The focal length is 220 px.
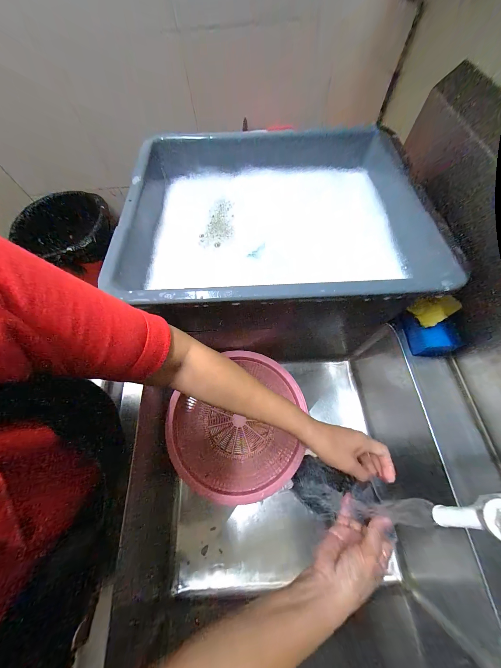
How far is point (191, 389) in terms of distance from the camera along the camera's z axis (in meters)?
0.295

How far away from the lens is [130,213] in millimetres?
410

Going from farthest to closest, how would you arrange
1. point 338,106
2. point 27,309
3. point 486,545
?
point 338,106 → point 486,545 → point 27,309

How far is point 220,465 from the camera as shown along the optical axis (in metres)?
0.573

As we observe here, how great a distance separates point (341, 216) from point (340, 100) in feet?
1.771

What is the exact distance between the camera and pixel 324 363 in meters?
0.673

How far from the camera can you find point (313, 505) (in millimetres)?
528

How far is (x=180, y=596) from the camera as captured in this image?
0.464m

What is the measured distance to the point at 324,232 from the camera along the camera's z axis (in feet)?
2.167

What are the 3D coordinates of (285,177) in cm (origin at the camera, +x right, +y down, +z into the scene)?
(8.2, -37.2, 53.0)

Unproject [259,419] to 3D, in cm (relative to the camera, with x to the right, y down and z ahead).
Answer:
(1.3, 12.1, 31.5)

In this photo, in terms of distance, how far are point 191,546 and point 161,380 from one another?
490 millimetres

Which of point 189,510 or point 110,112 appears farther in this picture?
point 189,510

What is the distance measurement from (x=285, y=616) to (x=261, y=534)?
12.21 inches

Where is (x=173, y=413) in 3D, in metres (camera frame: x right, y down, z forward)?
(-0.180, 0.186, 0.520)

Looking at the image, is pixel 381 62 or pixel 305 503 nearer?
pixel 305 503

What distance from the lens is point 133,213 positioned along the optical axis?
0.419m

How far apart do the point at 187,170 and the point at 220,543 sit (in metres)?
0.902

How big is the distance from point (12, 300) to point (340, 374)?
68.8 centimetres

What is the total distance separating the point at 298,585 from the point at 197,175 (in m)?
0.790

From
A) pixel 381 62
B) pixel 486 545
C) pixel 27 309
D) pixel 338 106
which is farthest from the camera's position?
pixel 338 106

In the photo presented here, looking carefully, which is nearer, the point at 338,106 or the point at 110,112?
the point at 110,112

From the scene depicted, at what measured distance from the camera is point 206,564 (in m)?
0.500
